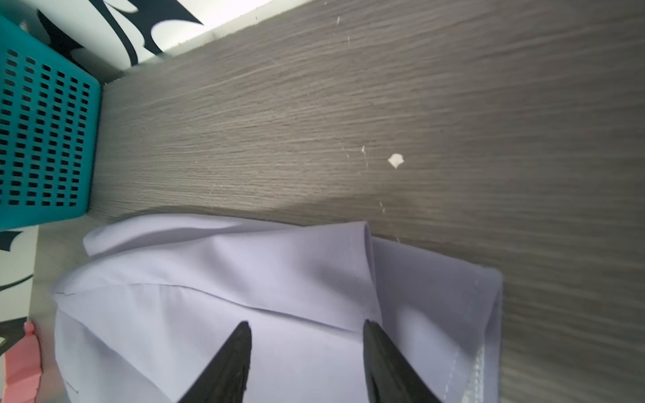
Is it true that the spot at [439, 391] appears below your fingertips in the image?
yes
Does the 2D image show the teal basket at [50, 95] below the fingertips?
no
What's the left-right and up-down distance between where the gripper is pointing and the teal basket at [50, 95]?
left 32.5 cm and up 7.4 cm
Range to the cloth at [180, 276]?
around 16.8 cm
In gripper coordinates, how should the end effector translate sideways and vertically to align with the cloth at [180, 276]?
left 9.4 cm and down 3.3 cm
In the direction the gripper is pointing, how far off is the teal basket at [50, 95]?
around 25.7 cm
